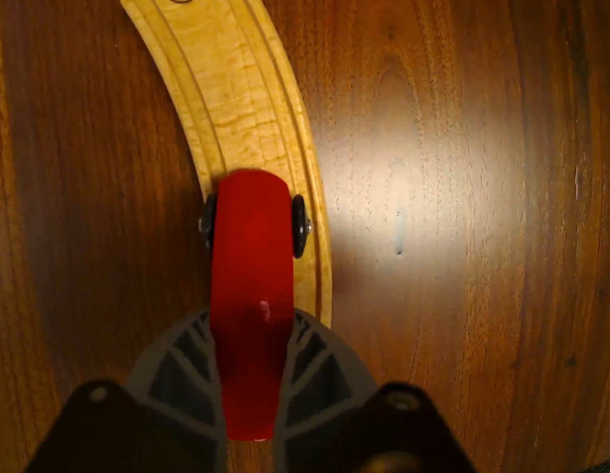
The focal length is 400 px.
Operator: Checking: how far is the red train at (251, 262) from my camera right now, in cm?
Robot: 10.7
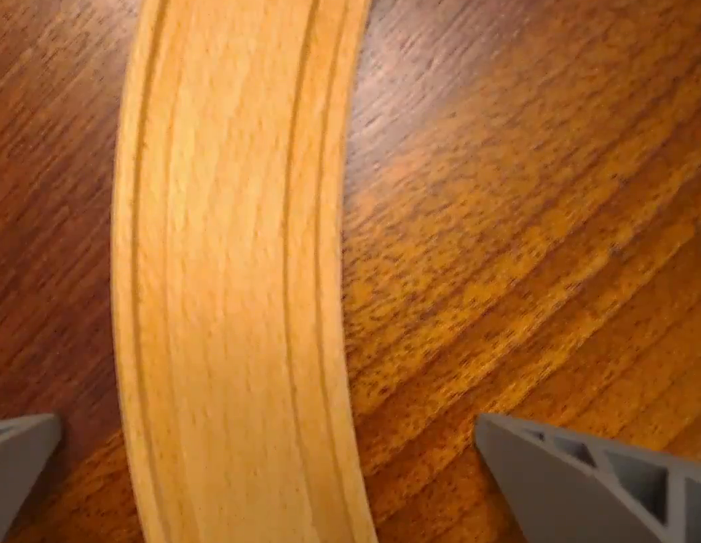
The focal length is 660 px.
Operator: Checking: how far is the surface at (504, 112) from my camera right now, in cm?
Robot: 12.5
